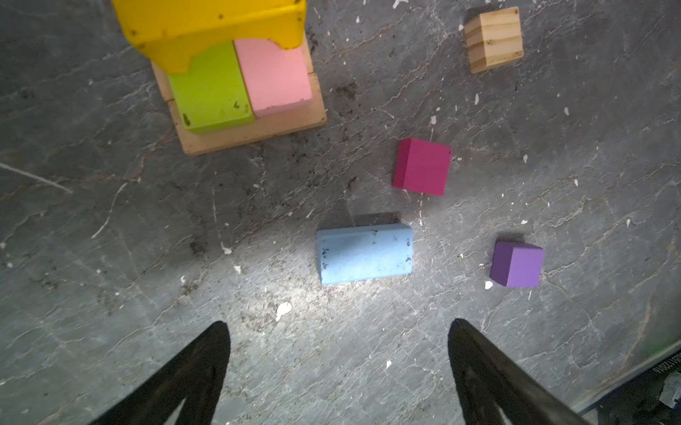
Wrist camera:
> If this picture were projected onto a screen, which side would the tower be on for the audience in front: right or left?
left
> Listing them left to right as the camera sees them, which should I name first, the light blue block located at (x=365, y=253) or the tower?
the tower
> Is the magenta cube located at (x=422, y=167) inside a full-height crop that spans from the image's right edge to the gripper?
yes
